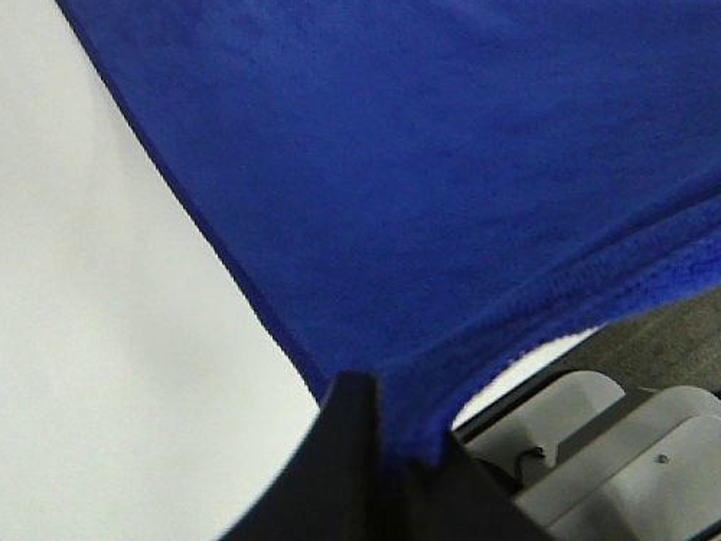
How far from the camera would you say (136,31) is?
1.267 feet

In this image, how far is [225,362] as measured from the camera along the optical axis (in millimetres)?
401

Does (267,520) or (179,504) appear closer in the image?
(267,520)

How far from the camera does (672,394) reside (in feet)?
2.231

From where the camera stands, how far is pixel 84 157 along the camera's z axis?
0.393 metres

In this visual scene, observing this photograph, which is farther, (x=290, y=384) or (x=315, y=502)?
(x=290, y=384)

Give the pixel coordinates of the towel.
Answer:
(492, 140)

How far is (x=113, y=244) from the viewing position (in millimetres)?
393

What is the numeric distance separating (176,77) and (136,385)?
167mm

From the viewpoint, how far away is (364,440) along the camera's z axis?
9.5cm

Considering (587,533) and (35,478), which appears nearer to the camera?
(35,478)

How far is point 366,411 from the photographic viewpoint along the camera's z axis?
102 mm

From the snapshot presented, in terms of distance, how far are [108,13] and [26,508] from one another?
264 mm

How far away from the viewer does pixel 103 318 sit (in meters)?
0.389

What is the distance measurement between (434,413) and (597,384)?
2.666ft

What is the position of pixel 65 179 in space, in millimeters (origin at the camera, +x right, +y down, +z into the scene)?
(-160, -50, 390)

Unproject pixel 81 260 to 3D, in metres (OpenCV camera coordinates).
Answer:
(-0.150, -0.006, 0.389)

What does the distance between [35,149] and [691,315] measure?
1164 mm
